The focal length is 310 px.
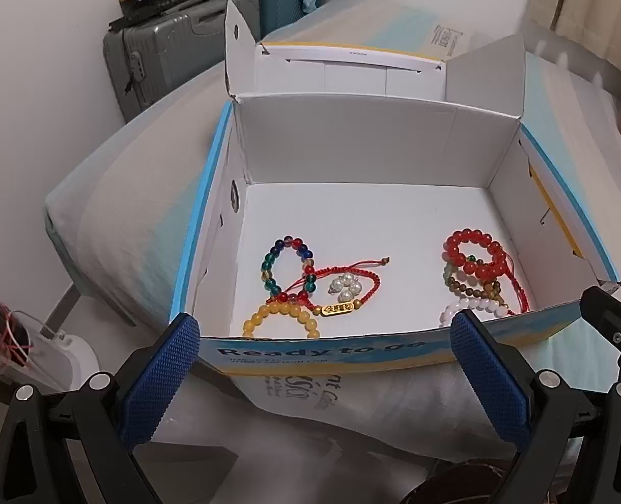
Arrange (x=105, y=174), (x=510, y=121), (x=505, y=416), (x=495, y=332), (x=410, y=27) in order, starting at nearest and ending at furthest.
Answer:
1. (x=505, y=416)
2. (x=495, y=332)
3. (x=510, y=121)
4. (x=105, y=174)
5. (x=410, y=27)

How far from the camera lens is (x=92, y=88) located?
643 millimetres

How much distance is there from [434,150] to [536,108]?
1.886ft

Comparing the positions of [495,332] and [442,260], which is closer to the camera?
[495,332]

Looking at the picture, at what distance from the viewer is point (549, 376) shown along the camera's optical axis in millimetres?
61

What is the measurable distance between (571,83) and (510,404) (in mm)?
1337

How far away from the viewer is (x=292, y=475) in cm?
63.0

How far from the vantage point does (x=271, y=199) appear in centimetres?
36.2

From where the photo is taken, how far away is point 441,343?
185mm

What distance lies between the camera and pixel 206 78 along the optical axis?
57.4 cm

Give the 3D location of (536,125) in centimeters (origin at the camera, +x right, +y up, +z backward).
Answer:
(52.4, 28.5, -54.4)

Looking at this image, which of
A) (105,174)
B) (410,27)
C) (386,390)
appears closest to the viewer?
(386,390)

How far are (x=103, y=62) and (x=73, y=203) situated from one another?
22.22 inches

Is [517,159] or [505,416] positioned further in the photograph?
[517,159]

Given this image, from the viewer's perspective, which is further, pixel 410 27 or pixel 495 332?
pixel 410 27

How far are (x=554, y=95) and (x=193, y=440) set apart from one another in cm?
145.2

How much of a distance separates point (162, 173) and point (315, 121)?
0.738 ft

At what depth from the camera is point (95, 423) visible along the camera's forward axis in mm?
52

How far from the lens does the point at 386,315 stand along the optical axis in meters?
0.285

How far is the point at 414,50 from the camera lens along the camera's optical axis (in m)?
0.750

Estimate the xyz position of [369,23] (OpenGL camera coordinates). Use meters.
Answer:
(0.192, 0.767, -0.837)

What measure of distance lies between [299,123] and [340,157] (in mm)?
66

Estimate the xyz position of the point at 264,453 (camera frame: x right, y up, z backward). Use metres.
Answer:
(-0.119, -0.505, -0.662)
